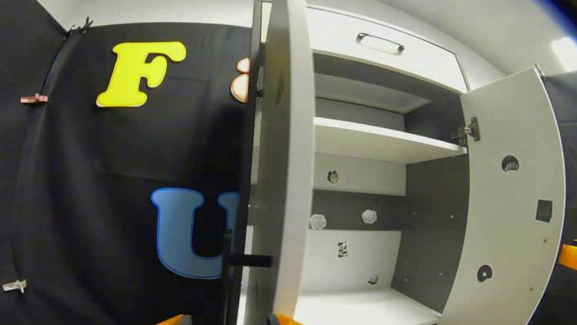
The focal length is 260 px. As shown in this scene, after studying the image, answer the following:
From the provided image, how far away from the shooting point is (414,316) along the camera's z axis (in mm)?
447

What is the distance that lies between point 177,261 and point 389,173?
0.675 meters

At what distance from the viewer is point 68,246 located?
517 mm

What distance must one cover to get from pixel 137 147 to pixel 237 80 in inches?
15.40

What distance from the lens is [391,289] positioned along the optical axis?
0.647m

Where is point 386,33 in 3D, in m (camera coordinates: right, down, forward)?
(0.236, -0.325, 0.483)

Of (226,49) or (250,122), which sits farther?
(226,49)

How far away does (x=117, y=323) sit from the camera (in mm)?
523

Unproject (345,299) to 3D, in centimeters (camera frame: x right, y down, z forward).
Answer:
(17.1, 39.1, 58.1)

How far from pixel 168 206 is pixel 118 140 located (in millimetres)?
272

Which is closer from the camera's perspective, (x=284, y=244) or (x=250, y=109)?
(x=284, y=244)

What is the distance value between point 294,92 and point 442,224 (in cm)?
57.5

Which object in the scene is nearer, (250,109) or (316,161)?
(250,109)

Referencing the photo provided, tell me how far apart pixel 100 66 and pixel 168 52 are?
0.799ft

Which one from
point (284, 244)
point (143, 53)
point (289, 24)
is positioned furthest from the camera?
point (143, 53)

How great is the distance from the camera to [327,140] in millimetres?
515

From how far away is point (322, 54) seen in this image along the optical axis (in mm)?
435

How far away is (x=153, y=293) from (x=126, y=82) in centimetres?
76.4

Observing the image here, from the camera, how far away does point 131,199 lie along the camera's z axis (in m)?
0.621

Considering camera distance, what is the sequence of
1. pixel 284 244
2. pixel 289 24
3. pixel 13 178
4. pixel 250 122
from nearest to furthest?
pixel 284 244
pixel 289 24
pixel 250 122
pixel 13 178

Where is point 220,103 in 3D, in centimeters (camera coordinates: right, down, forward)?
(-20.0, -21.0, 75.8)

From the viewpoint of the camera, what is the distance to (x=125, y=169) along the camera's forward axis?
24.82 inches

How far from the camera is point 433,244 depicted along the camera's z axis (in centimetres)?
55.5
